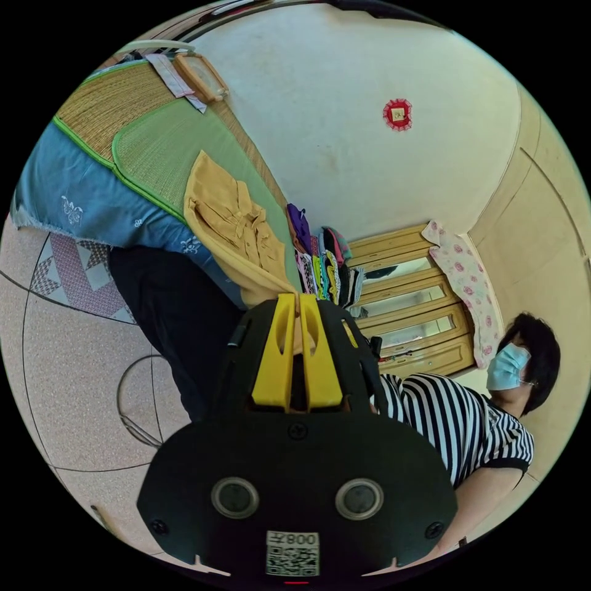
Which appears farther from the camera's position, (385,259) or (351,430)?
(385,259)

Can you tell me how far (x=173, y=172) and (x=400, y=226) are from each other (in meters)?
2.840

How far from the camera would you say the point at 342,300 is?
1.833 meters

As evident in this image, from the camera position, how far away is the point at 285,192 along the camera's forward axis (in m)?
1.597

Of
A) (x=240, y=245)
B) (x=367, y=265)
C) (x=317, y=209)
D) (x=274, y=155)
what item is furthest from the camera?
(x=367, y=265)

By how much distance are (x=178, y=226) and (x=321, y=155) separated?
148.2 centimetres

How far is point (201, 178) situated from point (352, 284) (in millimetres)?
1767

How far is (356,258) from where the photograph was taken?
240.6 centimetres

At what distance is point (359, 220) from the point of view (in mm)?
2118

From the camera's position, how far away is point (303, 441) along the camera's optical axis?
44 millimetres

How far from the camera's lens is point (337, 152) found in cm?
118.9

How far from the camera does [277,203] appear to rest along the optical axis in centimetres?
134.7

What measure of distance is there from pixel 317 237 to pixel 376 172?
3.636ft

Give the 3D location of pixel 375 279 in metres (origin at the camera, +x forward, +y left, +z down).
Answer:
(2.272, -1.067, -0.301)

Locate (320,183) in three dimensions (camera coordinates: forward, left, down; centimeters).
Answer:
(152.6, -21.9, -120.5)

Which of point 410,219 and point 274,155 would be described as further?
point 410,219

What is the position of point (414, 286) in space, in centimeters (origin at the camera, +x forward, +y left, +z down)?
(204.1, -157.8, -19.2)

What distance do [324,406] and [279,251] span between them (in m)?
1.066

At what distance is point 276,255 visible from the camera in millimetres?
1001

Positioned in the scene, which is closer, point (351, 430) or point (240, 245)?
point (351, 430)

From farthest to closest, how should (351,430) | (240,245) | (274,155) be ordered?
(274,155) → (240,245) → (351,430)

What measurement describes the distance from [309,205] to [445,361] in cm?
255.4

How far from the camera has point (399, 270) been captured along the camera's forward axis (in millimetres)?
2193
